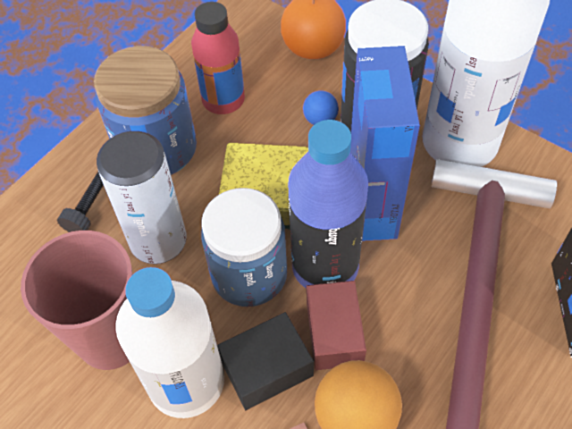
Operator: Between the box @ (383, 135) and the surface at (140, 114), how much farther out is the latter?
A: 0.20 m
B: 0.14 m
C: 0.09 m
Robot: C: 0.09 m
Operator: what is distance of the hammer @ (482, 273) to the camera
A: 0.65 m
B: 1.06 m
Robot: A: 0.65 m
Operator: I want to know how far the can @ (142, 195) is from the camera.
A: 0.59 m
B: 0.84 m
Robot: A: 0.59 m
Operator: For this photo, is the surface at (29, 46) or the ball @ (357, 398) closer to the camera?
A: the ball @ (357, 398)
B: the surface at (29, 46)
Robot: A: the ball @ (357, 398)
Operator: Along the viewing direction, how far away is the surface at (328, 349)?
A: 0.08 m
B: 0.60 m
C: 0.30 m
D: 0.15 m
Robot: B: 0.60 m
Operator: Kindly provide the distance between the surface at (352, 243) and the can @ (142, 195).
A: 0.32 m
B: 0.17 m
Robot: B: 0.17 m
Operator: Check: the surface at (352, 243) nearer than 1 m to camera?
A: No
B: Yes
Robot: B: Yes
